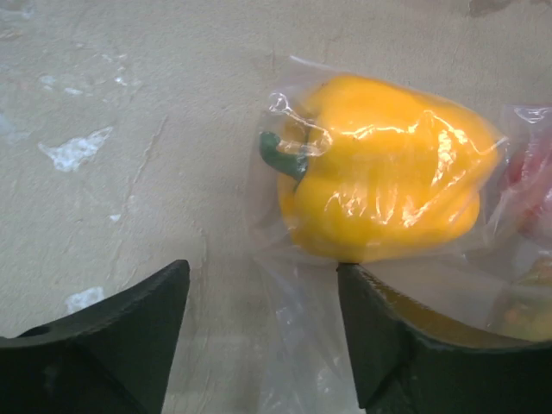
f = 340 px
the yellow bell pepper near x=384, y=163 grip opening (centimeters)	8.6
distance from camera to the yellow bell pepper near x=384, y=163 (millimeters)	113
